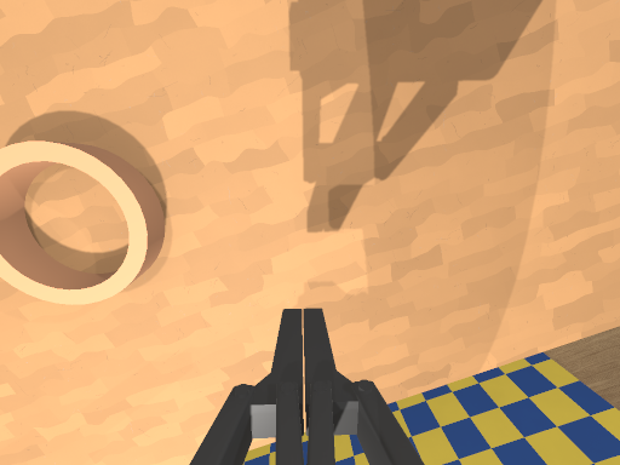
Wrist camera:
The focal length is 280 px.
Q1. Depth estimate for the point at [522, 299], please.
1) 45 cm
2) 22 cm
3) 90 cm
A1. 2)

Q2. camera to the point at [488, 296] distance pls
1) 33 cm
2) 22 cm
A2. 2)

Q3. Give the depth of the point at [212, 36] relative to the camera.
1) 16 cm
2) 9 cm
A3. 1)

